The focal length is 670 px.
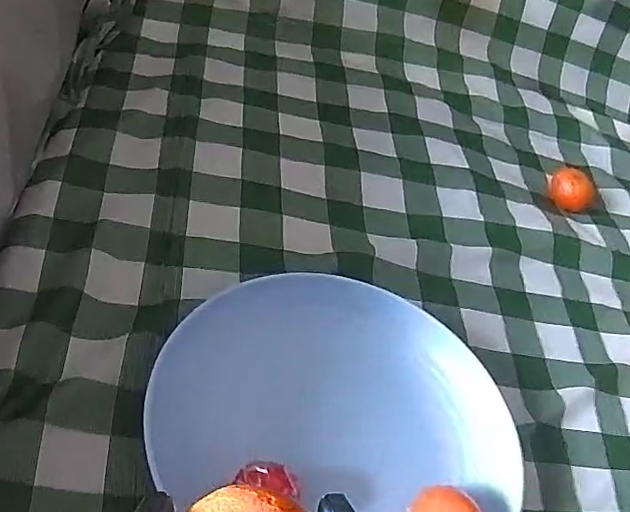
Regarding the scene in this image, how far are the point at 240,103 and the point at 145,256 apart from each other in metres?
0.175

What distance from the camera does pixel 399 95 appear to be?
56.1 centimetres

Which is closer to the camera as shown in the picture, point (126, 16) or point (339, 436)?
point (339, 436)

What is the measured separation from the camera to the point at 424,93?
0.574 m

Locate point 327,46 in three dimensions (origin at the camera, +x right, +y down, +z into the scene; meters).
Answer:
(0.014, -0.192, 0.588)

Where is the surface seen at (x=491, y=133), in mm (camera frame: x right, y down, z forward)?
(157, -111, 570)

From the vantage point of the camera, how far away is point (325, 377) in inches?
13.51

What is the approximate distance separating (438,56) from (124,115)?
0.312m

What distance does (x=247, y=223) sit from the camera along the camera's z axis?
1.353ft

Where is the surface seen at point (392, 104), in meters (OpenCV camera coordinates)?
(0.066, -0.129, 0.550)

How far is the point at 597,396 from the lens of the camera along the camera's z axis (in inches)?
15.84

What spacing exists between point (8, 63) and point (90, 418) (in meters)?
0.187

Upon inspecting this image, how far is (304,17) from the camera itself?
1.940 ft

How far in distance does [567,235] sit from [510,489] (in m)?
0.246

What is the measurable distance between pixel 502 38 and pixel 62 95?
0.424m

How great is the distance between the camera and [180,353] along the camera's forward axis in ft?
1.011

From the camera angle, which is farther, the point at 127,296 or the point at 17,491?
the point at 127,296

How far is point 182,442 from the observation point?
283 mm

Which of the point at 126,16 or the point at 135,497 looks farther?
the point at 126,16

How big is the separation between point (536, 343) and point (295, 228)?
17.5 centimetres

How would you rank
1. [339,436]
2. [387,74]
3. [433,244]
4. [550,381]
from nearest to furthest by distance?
[339,436]
[550,381]
[433,244]
[387,74]

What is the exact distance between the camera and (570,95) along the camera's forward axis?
0.651 m

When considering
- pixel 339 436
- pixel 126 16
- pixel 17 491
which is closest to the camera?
pixel 17 491
